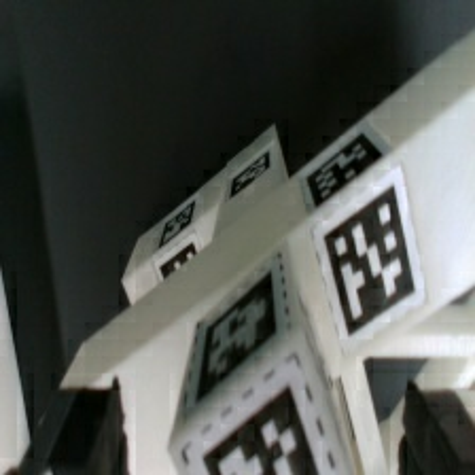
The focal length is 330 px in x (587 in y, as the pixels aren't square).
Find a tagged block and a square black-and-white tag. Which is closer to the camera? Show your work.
Tagged block: pixel (255, 395), depth ≈ 6.3 cm
Square black-and-white tag: pixel (367, 251), depth ≈ 9.2 cm
Compare the depths: 6.3 < 9.2
Closer: tagged block
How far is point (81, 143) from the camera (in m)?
0.195
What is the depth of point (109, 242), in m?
0.207
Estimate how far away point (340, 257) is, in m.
0.093
